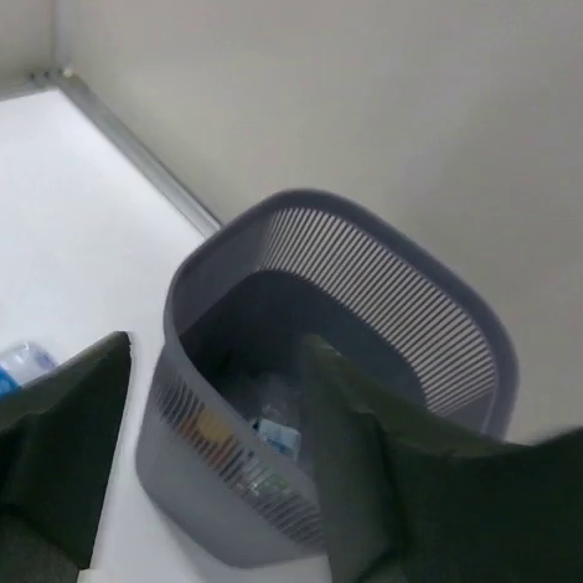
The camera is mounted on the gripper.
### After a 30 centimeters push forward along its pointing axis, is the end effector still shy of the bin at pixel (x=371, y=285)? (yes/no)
no

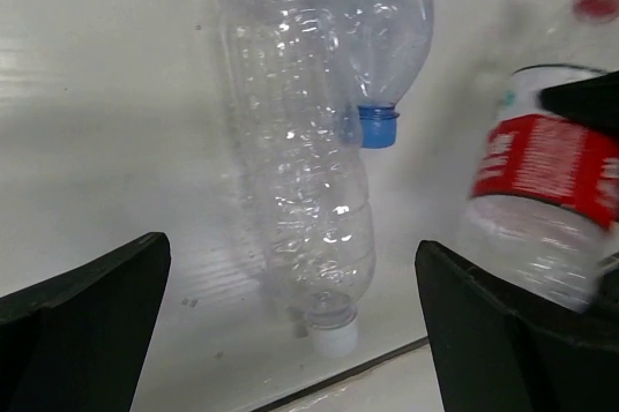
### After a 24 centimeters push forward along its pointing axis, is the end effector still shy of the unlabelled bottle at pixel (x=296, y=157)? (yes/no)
no

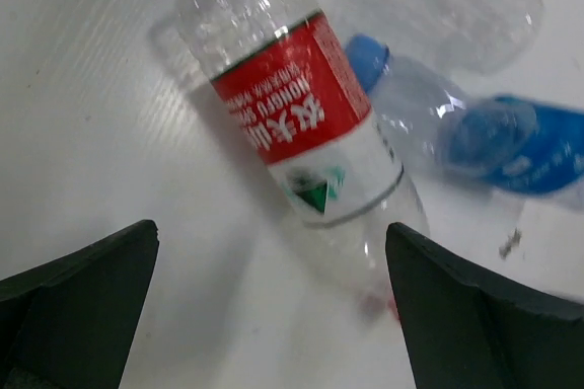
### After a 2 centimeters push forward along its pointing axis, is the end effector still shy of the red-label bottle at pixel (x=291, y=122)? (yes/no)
yes

